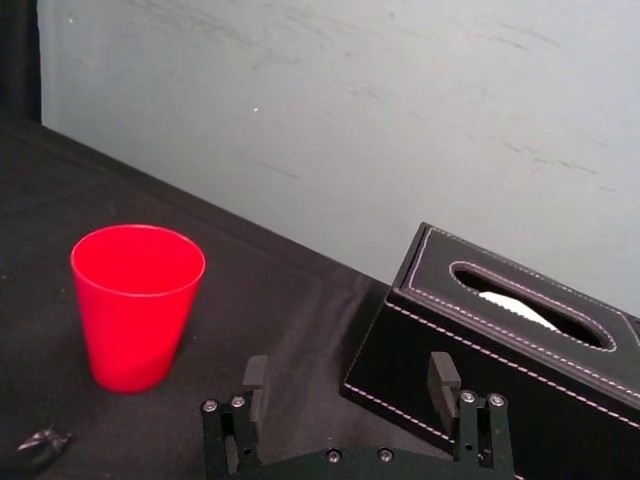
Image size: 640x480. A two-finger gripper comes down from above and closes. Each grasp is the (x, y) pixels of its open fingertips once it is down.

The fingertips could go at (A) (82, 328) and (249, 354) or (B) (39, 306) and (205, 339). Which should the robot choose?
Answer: B

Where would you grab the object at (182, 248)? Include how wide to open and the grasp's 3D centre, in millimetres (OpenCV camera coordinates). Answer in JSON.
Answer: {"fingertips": [[47, 296], [216, 303]], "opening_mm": 85, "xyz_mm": [-103, 30, 217]}

